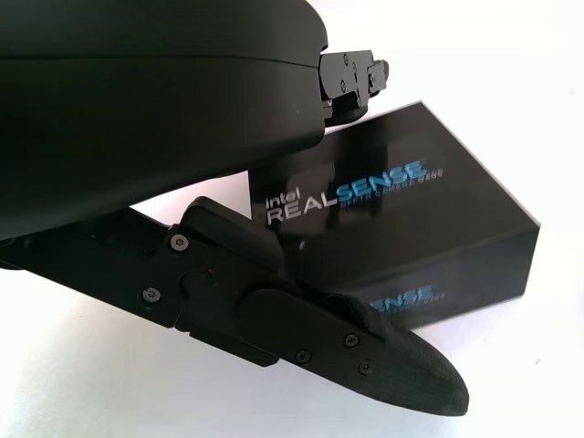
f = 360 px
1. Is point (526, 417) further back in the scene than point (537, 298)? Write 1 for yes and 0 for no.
0
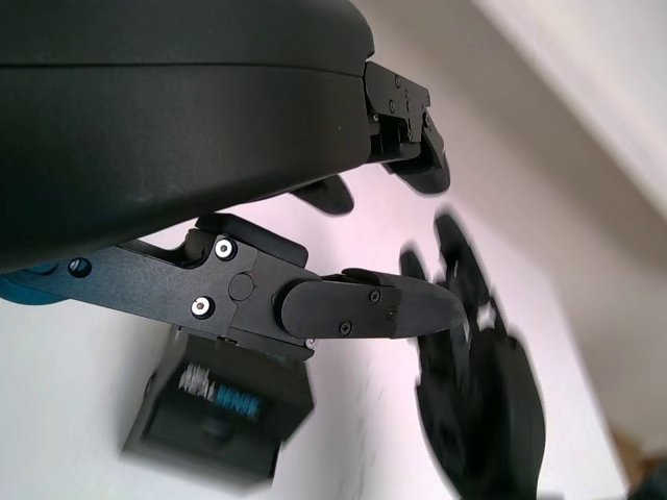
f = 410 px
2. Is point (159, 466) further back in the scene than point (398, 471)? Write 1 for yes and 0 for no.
0
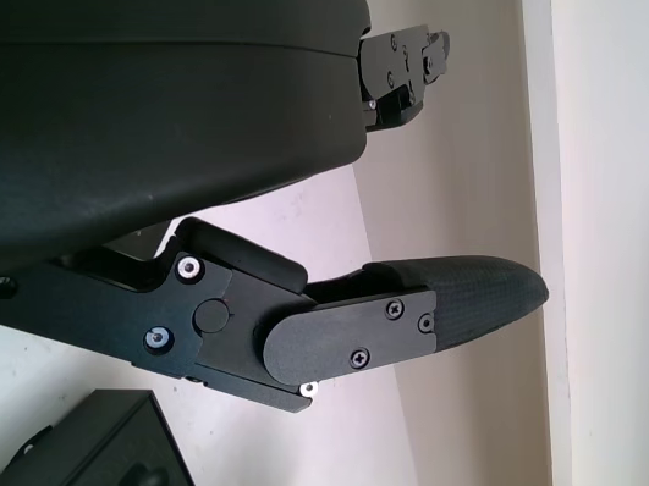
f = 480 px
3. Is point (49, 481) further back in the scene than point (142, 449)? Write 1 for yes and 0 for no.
0
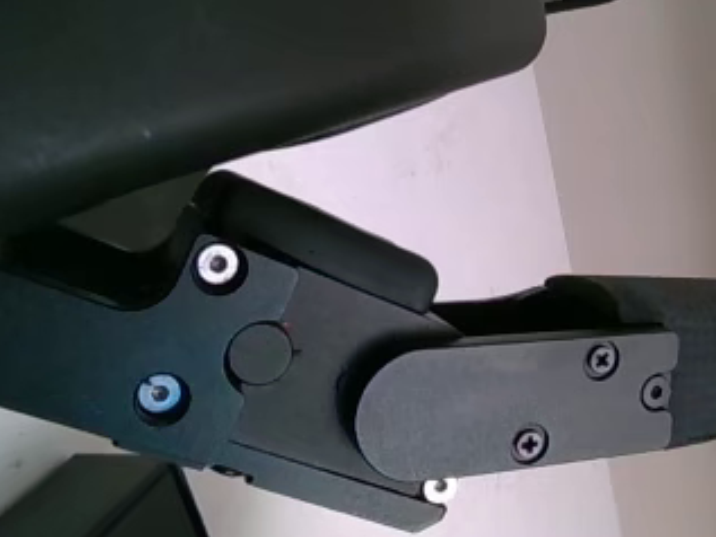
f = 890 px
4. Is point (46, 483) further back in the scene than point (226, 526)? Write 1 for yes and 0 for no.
0
